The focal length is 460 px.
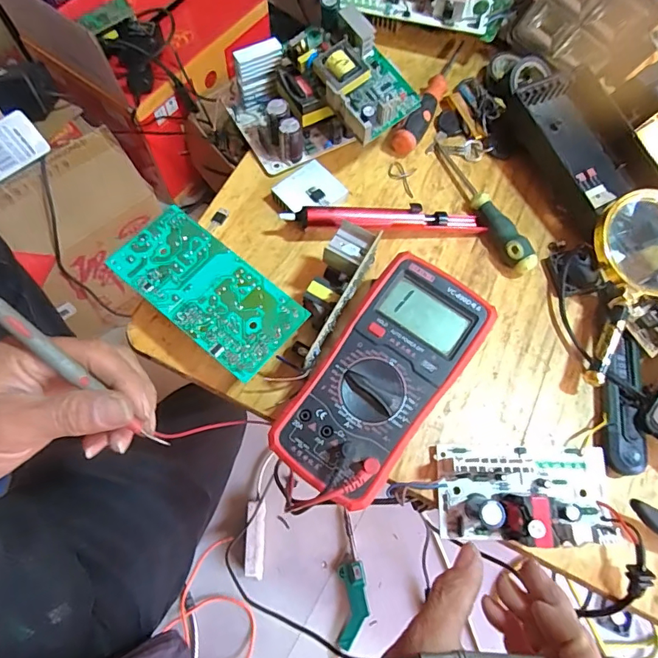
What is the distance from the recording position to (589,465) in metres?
0.348

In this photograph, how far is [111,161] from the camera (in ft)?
2.239

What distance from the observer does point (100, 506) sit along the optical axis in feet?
1.596

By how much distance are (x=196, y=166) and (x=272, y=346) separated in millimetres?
794

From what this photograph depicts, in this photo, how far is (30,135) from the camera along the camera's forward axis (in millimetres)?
616

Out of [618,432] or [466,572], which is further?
[618,432]

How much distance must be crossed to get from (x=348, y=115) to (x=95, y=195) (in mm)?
466

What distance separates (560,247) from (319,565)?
0.669 meters

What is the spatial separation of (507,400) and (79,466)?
1.437 ft

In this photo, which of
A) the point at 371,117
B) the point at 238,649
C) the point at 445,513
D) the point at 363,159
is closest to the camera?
the point at 445,513

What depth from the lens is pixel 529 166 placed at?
46.6 centimetres

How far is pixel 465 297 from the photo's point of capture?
1.138 feet

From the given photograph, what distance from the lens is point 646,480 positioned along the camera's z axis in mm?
355

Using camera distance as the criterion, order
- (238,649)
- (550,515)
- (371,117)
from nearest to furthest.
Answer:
1. (550,515)
2. (371,117)
3. (238,649)

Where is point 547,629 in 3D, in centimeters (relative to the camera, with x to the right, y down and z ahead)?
(11.9, 16.4, 25.2)

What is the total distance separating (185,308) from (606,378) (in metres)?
0.332

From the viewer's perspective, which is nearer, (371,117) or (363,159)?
(371,117)

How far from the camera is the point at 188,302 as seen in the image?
34.9 centimetres

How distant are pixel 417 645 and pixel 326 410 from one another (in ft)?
0.482

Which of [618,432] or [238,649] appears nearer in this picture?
[618,432]

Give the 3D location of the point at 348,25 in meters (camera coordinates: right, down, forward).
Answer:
(0.017, -0.268, 0.408)

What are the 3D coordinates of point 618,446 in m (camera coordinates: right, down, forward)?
(0.218, 0.089, 0.349)

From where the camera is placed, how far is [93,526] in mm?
474
